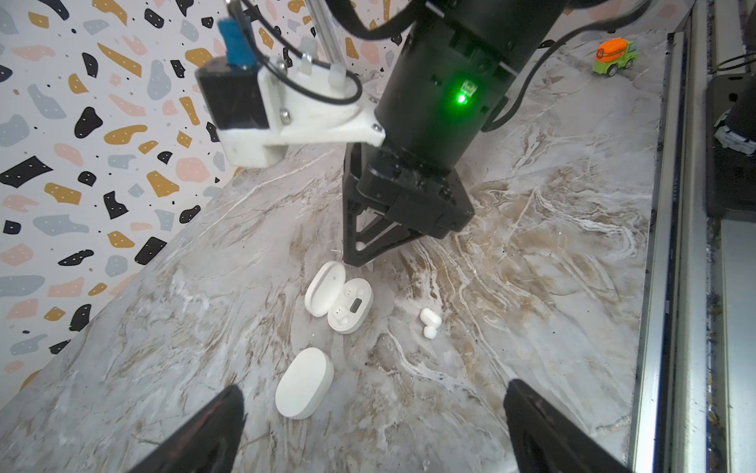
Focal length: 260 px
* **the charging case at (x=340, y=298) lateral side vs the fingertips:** left
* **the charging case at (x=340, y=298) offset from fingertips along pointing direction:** 0.180 meters
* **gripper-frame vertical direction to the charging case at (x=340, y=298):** down
